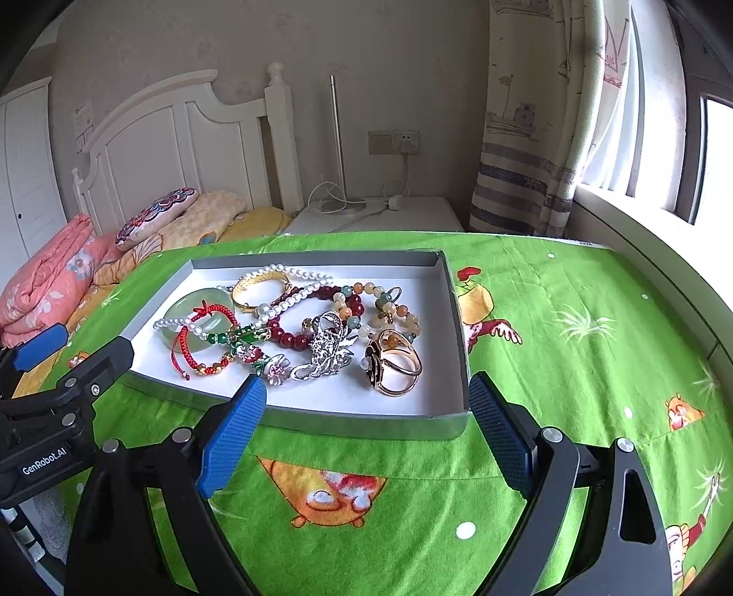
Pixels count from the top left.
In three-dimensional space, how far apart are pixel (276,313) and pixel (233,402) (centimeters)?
In the real scene, pixel (276,313) and pixel (233,402) are separated by 14.5 centimeters, point to point.

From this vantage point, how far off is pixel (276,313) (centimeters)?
In camera coordinates, pixel (276,313) has a depth of 22.6 centimeters.

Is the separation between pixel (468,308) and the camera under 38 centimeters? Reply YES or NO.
YES.

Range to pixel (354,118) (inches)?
From where the picture was taken, pixel (354,118) is about 32.4 inches away.

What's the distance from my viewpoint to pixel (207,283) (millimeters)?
Pixel (207,283) has a depth from the camera of 293 millimeters.

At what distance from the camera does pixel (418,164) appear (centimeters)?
Pixel (418,164) has a depth from the camera of 90.6 centimeters.

